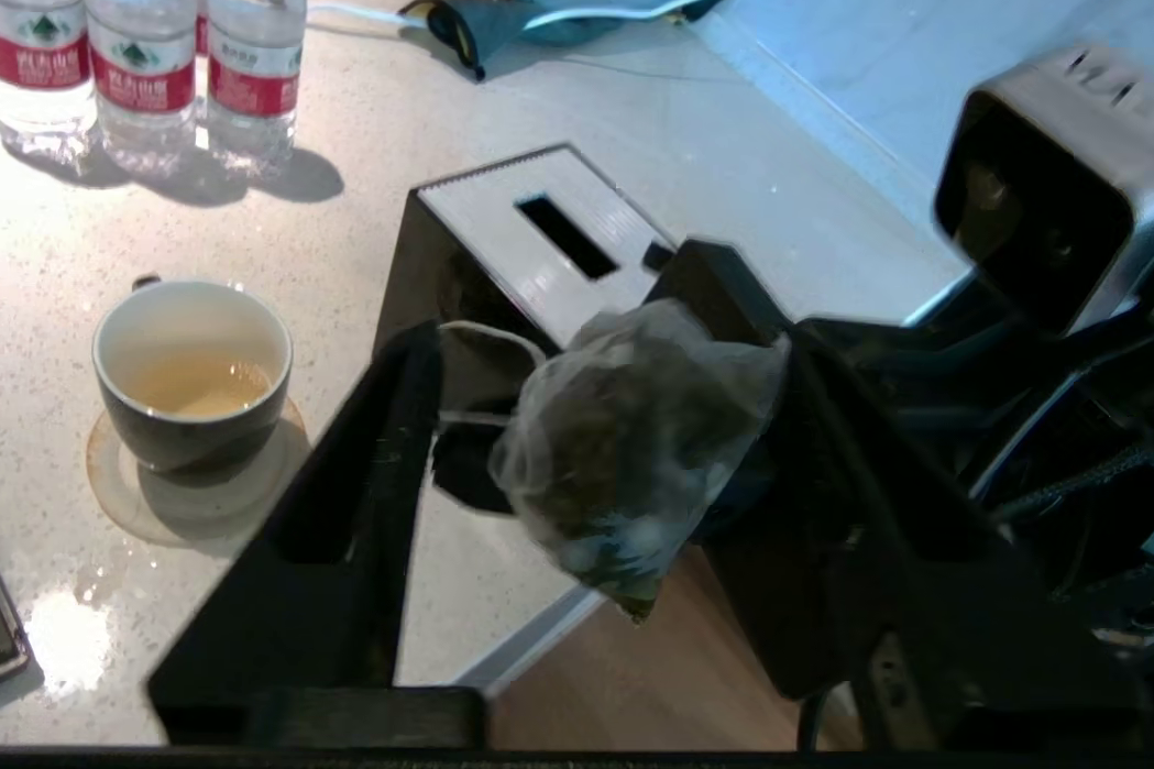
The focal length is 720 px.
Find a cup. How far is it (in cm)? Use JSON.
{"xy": [180, 325], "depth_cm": 38.9}
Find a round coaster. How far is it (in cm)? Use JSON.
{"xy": [172, 512], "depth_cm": 40.4}
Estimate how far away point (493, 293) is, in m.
0.374
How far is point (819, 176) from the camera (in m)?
0.878
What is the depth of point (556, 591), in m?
0.450
